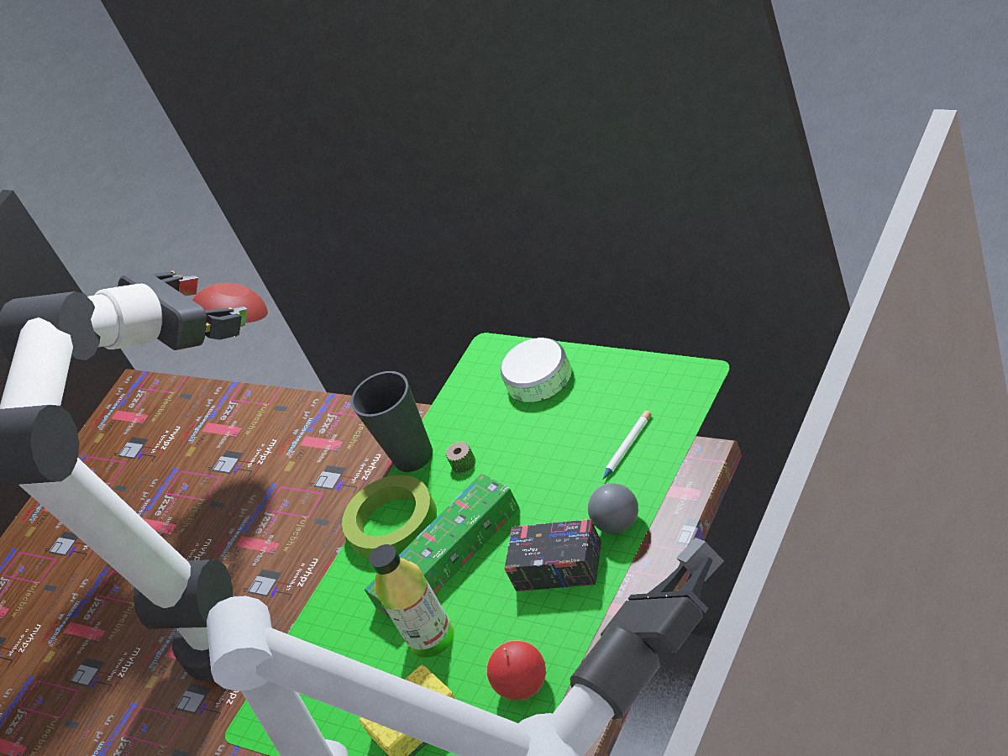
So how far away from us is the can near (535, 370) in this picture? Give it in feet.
I'd estimate 6.7 feet.

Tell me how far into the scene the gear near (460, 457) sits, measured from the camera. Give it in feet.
That's 6.5 feet.

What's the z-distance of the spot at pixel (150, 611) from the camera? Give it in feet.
Its depth is about 6.0 feet.

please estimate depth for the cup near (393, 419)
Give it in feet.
Estimated at 6.4 feet.

